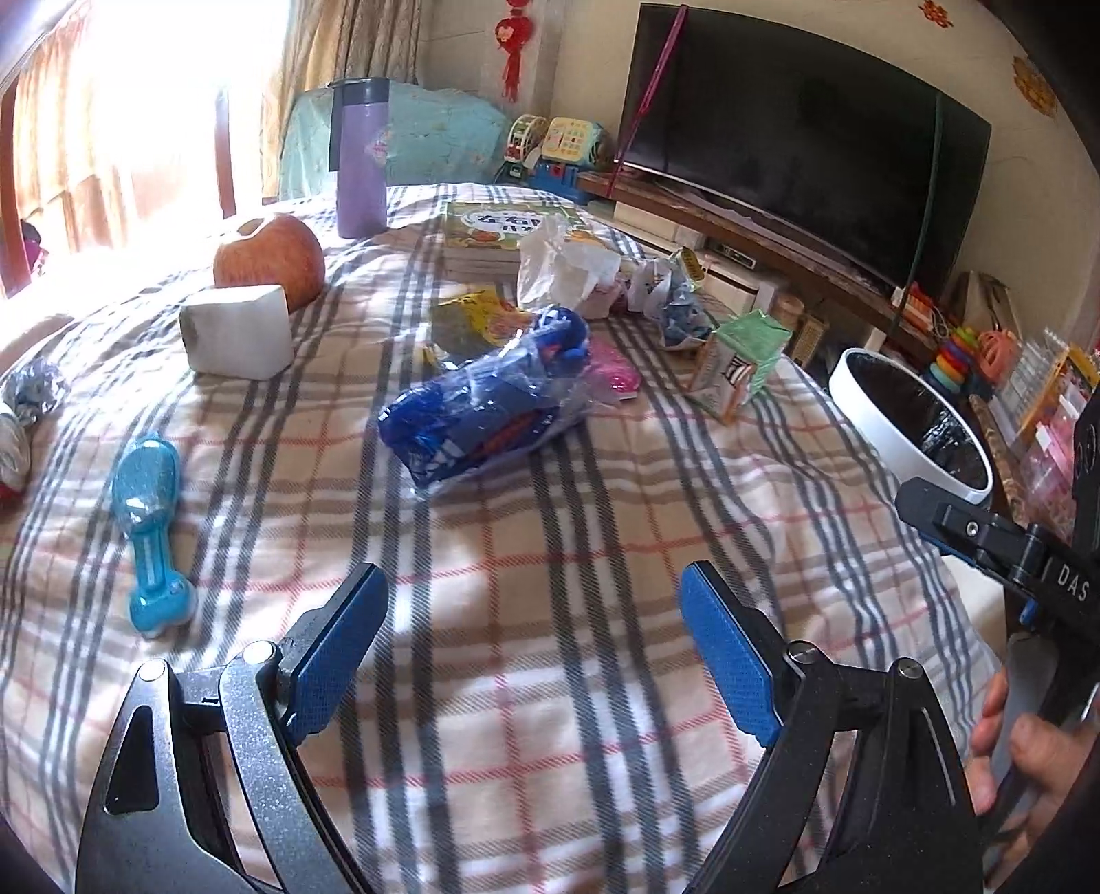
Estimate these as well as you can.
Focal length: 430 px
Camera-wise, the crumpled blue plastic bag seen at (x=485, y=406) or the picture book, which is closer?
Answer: crumpled blue plastic bag
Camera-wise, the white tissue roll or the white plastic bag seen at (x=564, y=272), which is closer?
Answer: white tissue roll
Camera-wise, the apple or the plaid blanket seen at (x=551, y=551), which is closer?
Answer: plaid blanket
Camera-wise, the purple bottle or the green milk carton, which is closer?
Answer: green milk carton
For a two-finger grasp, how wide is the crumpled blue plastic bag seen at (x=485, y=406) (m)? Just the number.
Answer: 0.042
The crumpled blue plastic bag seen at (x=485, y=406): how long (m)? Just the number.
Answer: 0.091
